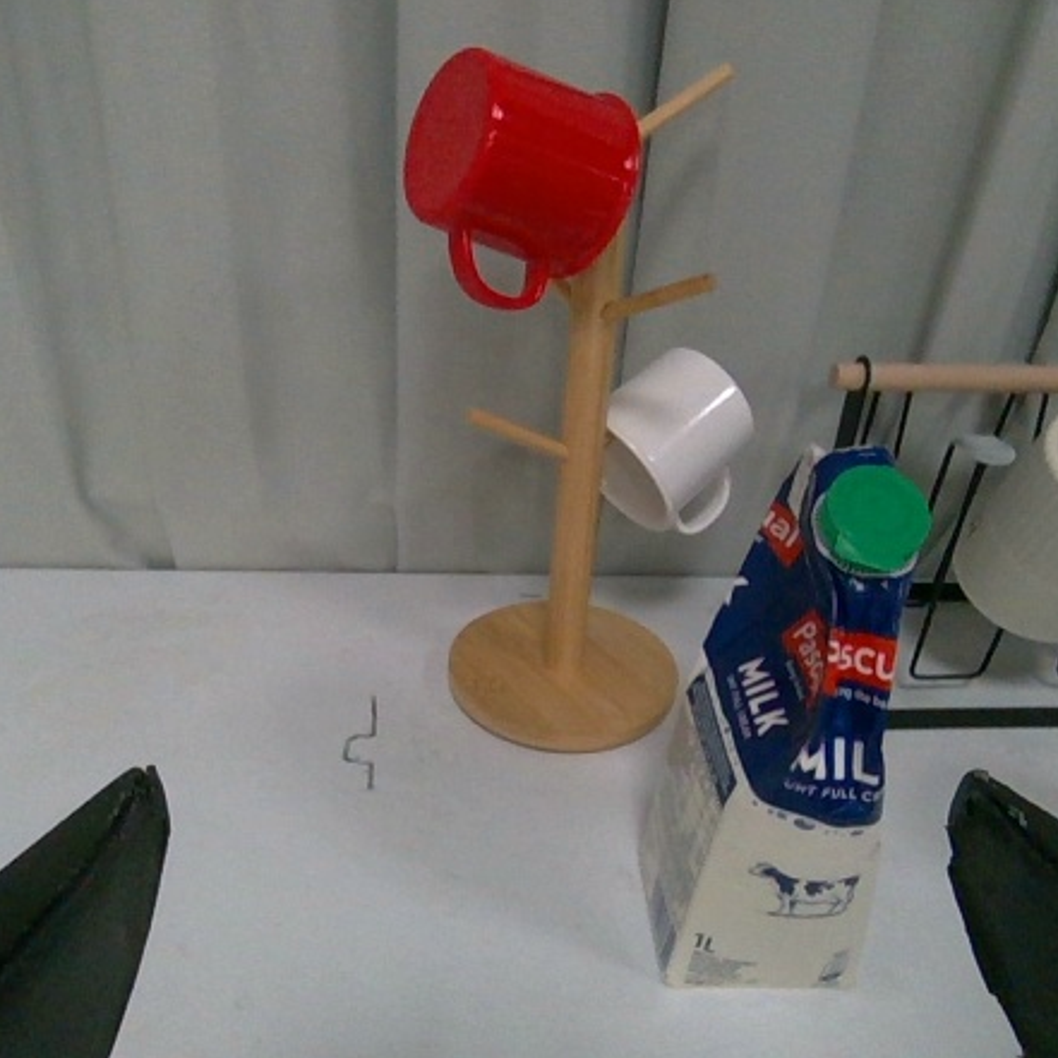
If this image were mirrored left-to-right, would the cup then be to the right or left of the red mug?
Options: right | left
left
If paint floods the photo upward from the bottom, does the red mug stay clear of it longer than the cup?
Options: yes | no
yes
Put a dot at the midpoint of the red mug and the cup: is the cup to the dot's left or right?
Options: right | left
right
